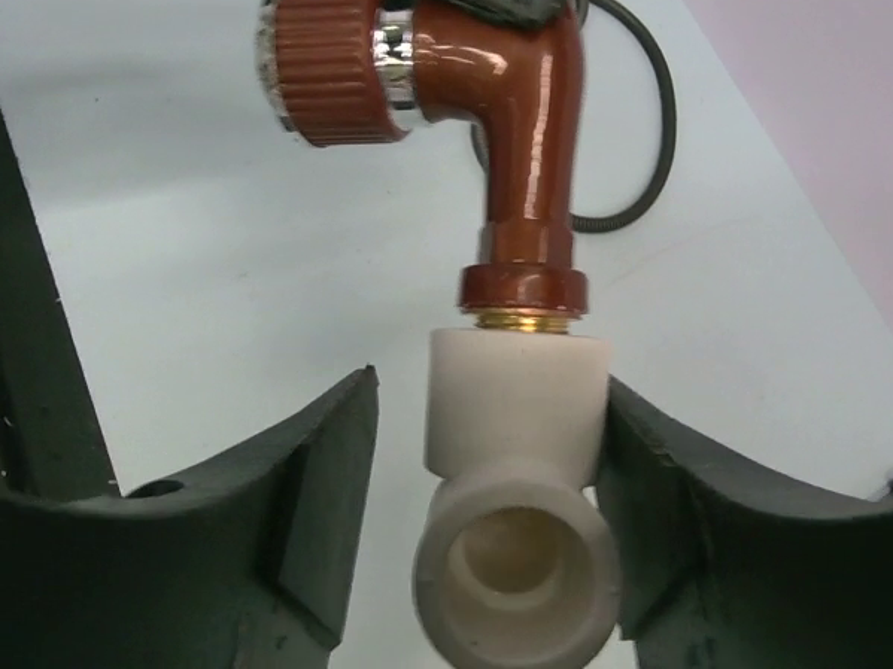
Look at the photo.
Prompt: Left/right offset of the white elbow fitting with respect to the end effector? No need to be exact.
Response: Right by 8 millimeters.

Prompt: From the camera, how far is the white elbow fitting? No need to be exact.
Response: 110 millimeters.

